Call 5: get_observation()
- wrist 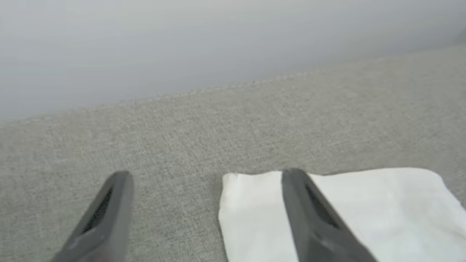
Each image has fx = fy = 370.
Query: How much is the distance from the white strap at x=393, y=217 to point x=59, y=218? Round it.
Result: about 20cm
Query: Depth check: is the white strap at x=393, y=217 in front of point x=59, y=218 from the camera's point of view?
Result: no
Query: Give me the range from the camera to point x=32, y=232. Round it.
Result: about 19cm
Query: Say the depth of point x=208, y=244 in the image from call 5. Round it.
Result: about 21cm
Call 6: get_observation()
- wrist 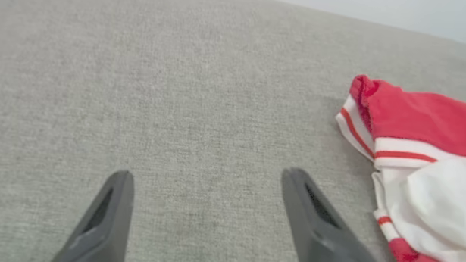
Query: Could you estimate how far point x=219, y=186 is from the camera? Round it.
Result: about 19cm
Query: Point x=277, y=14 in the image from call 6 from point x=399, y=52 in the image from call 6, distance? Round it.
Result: about 12cm
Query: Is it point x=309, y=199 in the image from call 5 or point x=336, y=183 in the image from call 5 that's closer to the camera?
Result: point x=309, y=199 in the image from call 5
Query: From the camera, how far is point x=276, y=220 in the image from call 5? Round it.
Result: about 23cm
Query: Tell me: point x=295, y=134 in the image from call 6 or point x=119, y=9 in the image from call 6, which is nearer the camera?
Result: point x=295, y=134 in the image from call 6
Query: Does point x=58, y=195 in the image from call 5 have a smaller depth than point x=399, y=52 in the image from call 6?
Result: yes
